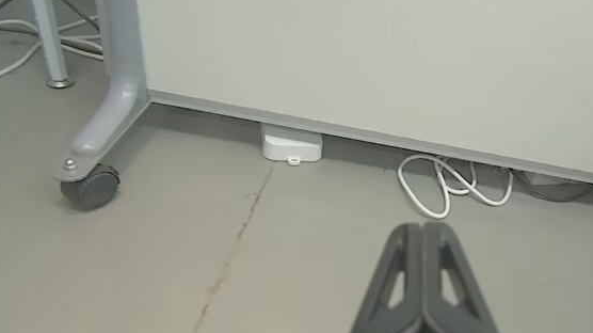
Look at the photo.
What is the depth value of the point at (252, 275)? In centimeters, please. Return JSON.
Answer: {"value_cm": 67.2}
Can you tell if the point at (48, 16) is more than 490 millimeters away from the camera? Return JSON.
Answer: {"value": true}
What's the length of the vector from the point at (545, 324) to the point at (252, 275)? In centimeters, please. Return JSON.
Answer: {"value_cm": 38.5}
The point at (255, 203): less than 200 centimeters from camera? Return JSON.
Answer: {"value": true}
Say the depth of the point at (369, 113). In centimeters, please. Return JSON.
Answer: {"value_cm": 79.3}
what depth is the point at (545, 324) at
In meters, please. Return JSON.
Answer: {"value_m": 0.617}
